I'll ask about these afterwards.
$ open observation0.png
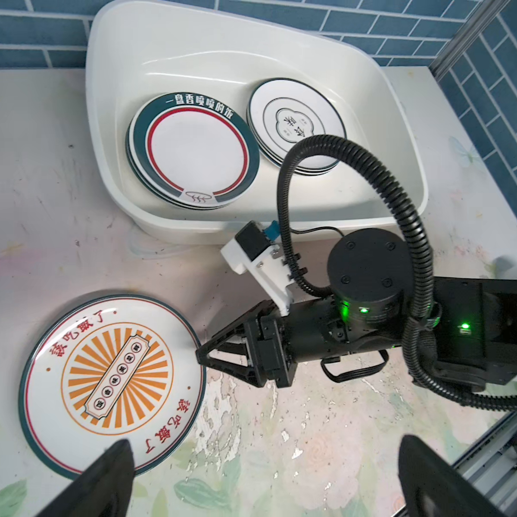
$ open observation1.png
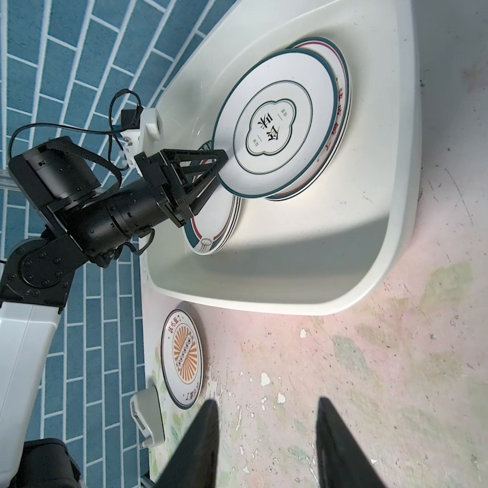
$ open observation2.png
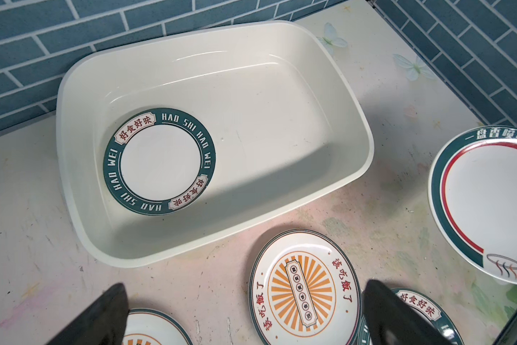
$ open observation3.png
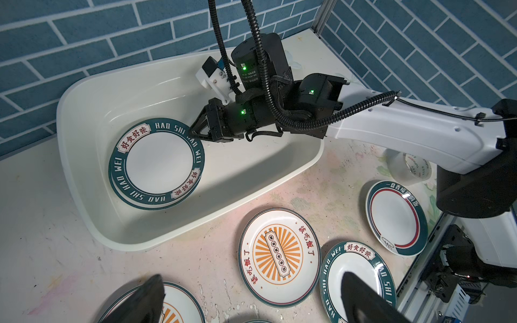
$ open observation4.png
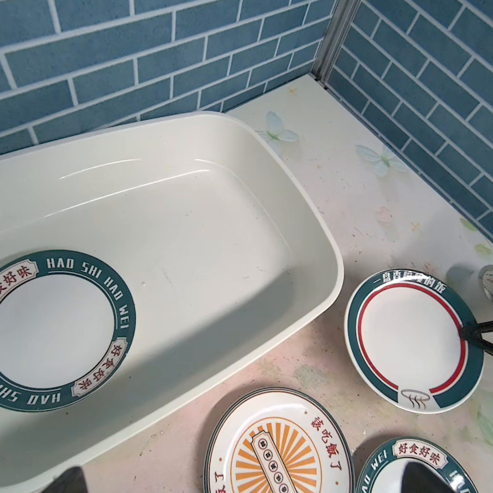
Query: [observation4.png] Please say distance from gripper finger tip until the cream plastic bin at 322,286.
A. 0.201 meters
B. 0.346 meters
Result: B. 0.346 meters
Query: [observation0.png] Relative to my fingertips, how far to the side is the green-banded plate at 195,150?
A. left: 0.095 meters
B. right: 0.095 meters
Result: A. left: 0.095 meters
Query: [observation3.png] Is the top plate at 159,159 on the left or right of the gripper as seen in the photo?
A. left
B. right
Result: A. left
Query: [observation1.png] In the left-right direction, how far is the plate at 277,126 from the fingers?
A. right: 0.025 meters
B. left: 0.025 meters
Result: A. right: 0.025 meters
